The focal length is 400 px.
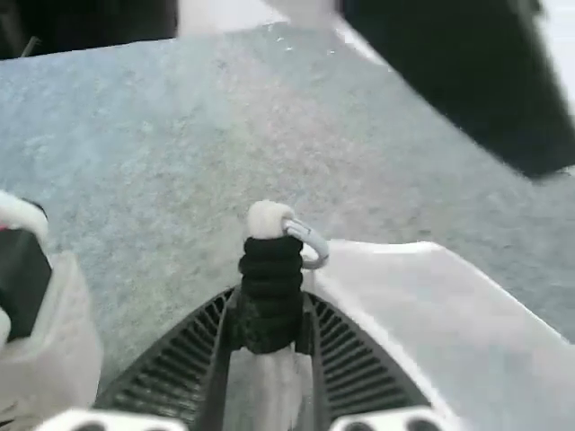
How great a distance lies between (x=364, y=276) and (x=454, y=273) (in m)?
0.063

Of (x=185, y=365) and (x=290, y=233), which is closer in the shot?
(x=185, y=365)

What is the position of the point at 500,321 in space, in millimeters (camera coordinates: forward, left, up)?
(258, -130, -67)

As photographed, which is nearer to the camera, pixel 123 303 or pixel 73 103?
pixel 123 303

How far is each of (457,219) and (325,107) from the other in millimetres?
217

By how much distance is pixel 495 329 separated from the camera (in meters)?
0.252

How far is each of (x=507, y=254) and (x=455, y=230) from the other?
4.6 cm

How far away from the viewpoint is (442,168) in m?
0.440

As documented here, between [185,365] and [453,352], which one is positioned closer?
[185,365]

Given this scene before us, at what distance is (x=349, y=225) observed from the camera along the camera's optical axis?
1.161 ft

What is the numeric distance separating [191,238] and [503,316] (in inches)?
9.04

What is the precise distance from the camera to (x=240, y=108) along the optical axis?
1.554ft

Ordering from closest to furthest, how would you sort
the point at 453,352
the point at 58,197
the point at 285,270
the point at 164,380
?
the point at 164,380 → the point at 285,270 → the point at 453,352 → the point at 58,197

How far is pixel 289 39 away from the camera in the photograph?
63.0 centimetres

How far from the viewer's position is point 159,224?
33.0 centimetres

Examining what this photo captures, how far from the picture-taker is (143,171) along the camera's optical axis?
0.373 m

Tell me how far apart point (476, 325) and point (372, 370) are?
0.190 metres

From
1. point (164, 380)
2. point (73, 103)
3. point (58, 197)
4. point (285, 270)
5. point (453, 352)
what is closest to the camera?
point (164, 380)

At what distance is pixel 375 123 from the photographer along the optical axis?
49.2 cm

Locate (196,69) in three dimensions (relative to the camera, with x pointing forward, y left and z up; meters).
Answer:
(0.524, 0.128, 0.189)

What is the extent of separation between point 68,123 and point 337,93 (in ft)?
1.035

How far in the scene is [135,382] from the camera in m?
0.086

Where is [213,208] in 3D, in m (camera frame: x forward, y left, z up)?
(0.349, 0.071, 0.006)
